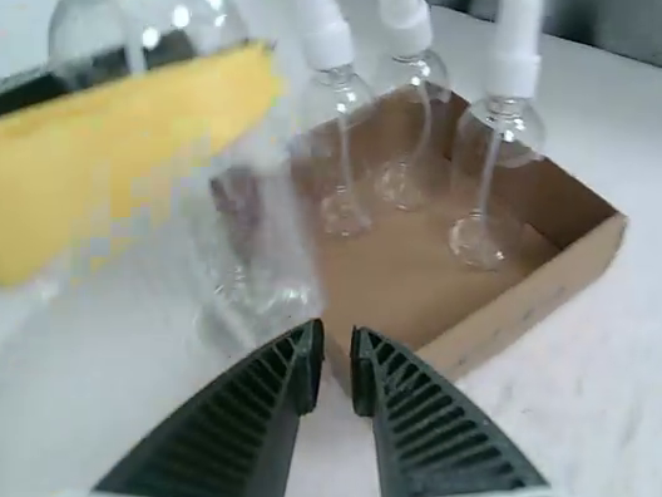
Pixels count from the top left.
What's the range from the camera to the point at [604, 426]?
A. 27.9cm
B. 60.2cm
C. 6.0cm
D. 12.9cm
A
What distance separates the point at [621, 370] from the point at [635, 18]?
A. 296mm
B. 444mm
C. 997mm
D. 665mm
A
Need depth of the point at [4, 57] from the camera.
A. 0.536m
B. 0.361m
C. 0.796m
A
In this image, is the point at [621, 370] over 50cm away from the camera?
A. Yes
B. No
B
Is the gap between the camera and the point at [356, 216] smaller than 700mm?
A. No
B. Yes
B
